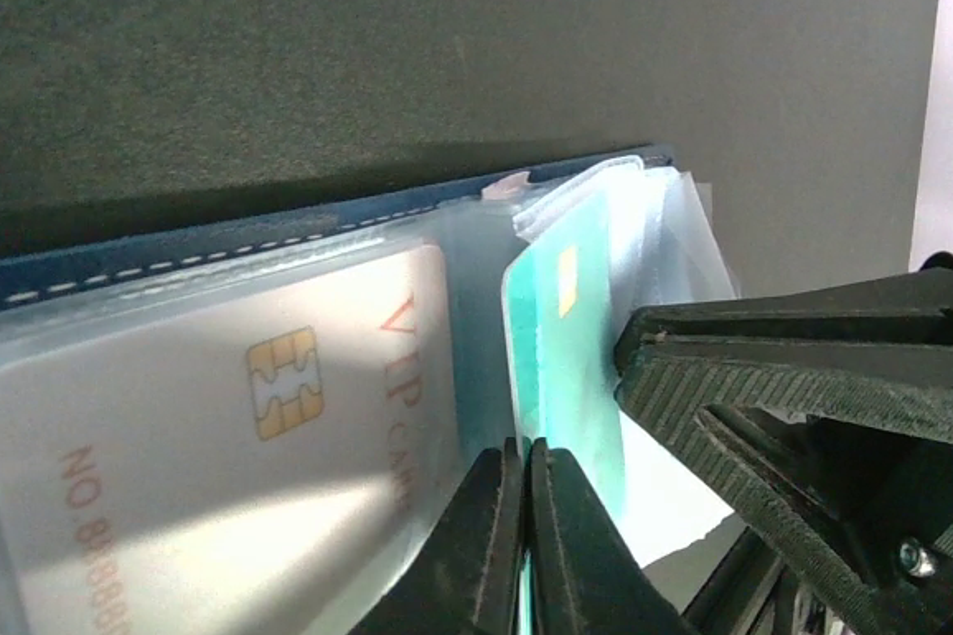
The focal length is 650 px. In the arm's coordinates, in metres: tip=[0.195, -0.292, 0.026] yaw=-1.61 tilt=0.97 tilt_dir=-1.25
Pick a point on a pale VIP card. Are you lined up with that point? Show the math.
Pale VIP card: pixel (216, 467)
Going straight down, the gripper lands at: (424, 444)
Error right in the image ~ -0.042 m
Error up in the image ~ 0.015 m (as if seen from straight overhead; perspective puts the point's pixel below the landing spot)
Image right, in the arm's axes = (cos(yaw), sin(yaw)) = (cos(-1.61), sin(-1.61)) = (-0.039, -0.999)
Image up, in the arm's axes = (-sin(yaw), cos(yaw)) = (0.999, -0.039)
Move = error right * image right + error up * image up = -0.042 * (-0.039, -0.999) + 0.015 * (0.999, -0.039) = (0.017, 0.041) m
New position = tip + move = (0.195, -0.292) + (0.017, 0.041) = (0.212, -0.251) m
Length of the move = sqrt(0.017**2 + 0.041**2) = 0.044 m
Lined up (within 0.02 m)? 0.044 >= 0.02, so no
